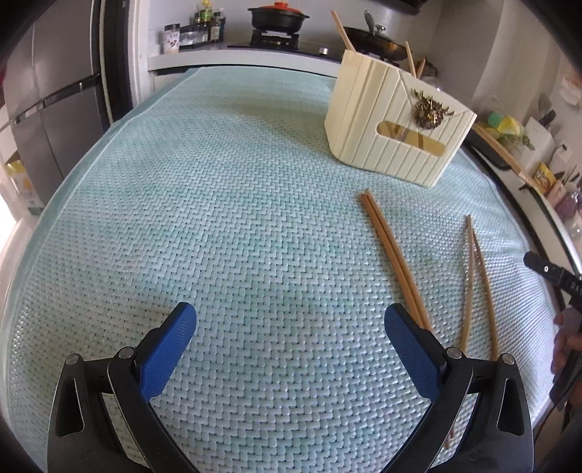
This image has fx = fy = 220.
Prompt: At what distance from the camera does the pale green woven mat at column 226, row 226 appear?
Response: 165 mm

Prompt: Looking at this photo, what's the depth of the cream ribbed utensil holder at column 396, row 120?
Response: 189 mm

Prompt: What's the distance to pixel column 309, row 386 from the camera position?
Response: 107 mm

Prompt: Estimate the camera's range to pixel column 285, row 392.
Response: 103 mm

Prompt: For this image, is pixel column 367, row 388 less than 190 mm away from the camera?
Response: yes

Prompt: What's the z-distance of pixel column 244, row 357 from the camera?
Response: 112 mm

